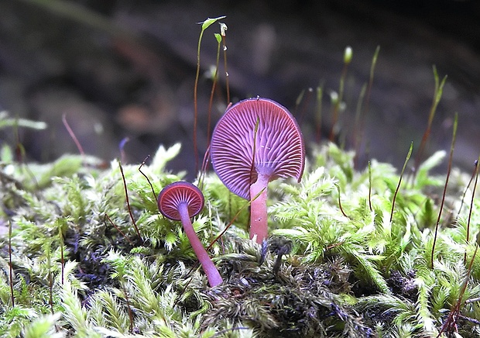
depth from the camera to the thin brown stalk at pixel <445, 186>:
9.2 centimetres
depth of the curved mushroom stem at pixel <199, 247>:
8.9 centimetres
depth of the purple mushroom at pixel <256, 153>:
9.6 centimetres
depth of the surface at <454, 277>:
8.8 centimetres
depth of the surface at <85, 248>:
9.8 centimetres
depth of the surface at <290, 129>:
9.2 centimetres
